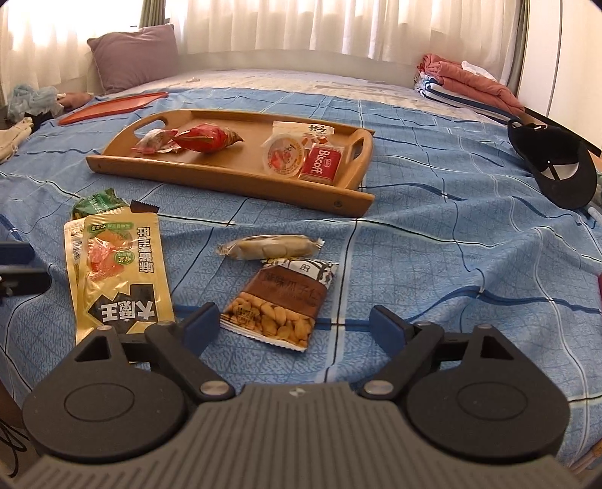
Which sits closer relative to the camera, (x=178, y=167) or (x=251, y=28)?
(x=178, y=167)

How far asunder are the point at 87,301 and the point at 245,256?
0.112 metres

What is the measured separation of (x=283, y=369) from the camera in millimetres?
137

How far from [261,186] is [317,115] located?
381 mm

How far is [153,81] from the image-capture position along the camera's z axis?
1.288m

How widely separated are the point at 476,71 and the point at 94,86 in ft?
6.837

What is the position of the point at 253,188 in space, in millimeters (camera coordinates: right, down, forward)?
(-44, -51, 268)

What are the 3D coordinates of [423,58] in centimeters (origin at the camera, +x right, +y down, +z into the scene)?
(74.1, -108.2, 129.3)

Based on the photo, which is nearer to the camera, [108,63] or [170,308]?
[170,308]

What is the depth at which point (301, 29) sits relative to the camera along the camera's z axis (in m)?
1.318

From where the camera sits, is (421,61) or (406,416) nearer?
(406,416)

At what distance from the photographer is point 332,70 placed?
1.454 meters

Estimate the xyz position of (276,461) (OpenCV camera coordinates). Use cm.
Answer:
(-0.4, 3.7, 3.6)

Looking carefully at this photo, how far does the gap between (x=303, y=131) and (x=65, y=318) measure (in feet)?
1.135

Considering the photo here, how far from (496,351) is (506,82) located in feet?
6.368

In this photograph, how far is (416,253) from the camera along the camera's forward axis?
22.4 cm

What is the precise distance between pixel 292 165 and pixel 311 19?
156.2cm

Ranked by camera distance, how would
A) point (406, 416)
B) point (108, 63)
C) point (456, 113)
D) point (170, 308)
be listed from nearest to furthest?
1. point (406, 416)
2. point (170, 308)
3. point (456, 113)
4. point (108, 63)

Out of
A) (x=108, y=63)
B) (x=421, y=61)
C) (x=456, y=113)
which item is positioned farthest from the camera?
(x=421, y=61)

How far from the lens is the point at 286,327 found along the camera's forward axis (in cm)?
15.3

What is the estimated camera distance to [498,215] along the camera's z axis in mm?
277

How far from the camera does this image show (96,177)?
0.299 meters

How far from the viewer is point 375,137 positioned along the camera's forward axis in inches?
18.78
